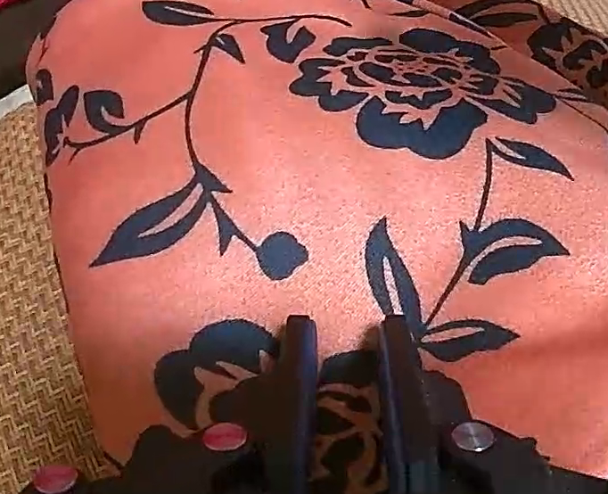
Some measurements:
Operator: what is distance of the spot at pixel (x=112, y=341) to the camera
1. 16.7cm
2. 10.2cm
Robot: 2
Operator: So how far is the spot at pixel (x=99, y=353) from the spot at pixel (x=421, y=332)?
1. 3.0cm
2. 6.4cm
3. 1.4cm
4. 0.7cm
Robot: 2
Operator: Depth-wise, the spot at pixel (x=385, y=181) or the spot at pixel (x=546, y=432): which comes first?
1. the spot at pixel (x=385, y=181)
2. the spot at pixel (x=546, y=432)
Robot: 2
Operator: Which is further off, the spot at pixel (x=563, y=220) or the spot at pixel (x=119, y=102)?
1. the spot at pixel (x=119, y=102)
2. the spot at pixel (x=563, y=220)
Robot: 1
